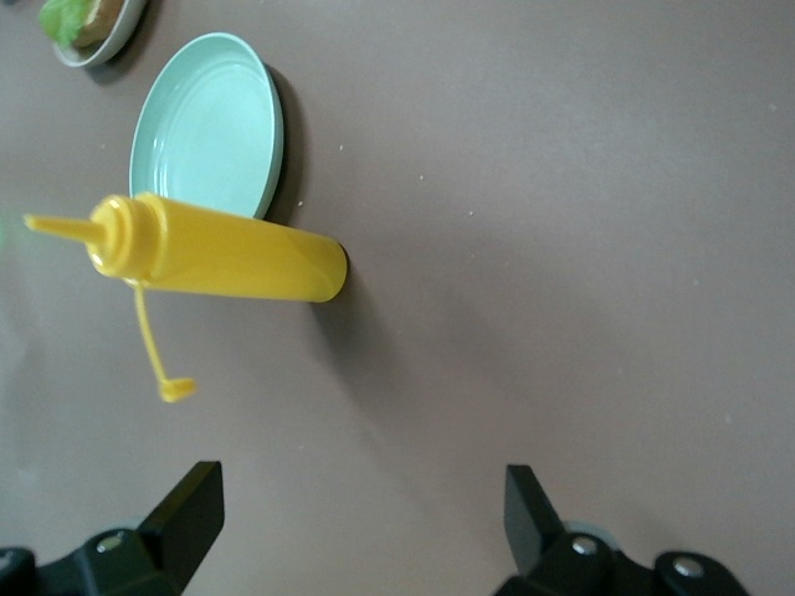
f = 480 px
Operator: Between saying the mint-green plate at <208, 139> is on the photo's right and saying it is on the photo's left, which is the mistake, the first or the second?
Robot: The first.
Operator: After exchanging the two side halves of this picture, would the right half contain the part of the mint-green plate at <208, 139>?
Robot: Yes.
